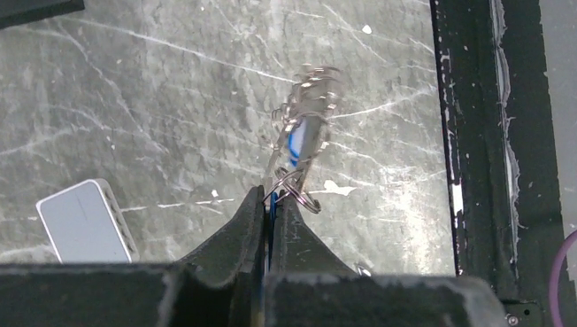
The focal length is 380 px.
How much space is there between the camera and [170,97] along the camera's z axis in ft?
1.365

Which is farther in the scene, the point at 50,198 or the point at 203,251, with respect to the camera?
the point at 50,198

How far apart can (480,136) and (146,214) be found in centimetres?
37.6

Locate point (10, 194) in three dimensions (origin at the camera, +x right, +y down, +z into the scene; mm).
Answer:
(-305, 34, 418)

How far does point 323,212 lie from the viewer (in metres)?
0.418

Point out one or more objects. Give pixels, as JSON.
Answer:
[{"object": "keys", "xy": [297, 138]}]

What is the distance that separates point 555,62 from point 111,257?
52.2 centimetres

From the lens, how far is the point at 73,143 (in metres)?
0.417

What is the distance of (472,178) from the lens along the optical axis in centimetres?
41.8

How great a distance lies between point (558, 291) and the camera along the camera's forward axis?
416 mm

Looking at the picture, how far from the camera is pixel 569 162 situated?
16.36 inches

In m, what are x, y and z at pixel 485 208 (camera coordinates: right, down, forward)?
(0.217, 0.049, 0.418)

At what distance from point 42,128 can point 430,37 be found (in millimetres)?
439

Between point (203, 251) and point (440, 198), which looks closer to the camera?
point (203, 251)

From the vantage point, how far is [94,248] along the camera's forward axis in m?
0.396

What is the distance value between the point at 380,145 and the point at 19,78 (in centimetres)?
40.4

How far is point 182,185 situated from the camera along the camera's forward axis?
1.372ft
